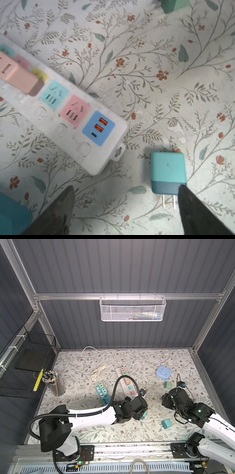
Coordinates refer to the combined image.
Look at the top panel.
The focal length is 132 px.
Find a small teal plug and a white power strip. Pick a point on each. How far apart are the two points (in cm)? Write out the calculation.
Small teal plug: at (168, 173), depth ≈ 15.9 cm
White power strip: at (108, 154), depth ≈ 16.8 cm
Difference in the image plane ≈ 7.5 cm
Depth difference = 16.8 − 15.9 = 0.9 cm
Distance = √(difference in the image plane² + depth difference²) = √(7.5² + 0.9²) = 7.6 cm
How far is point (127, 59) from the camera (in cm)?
23.0
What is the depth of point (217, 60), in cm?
21.3
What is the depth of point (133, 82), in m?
0.219
